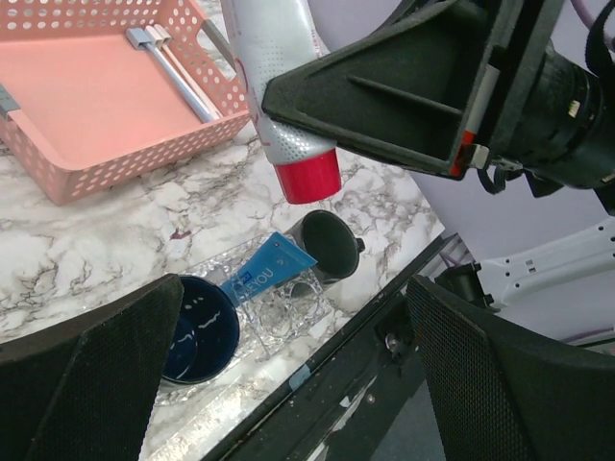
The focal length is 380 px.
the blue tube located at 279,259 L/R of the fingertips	left
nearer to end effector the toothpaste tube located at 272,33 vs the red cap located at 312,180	the red cap
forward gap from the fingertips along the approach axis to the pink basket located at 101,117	0.302m
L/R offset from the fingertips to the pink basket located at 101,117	left 0.236m
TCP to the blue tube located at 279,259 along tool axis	0.115m
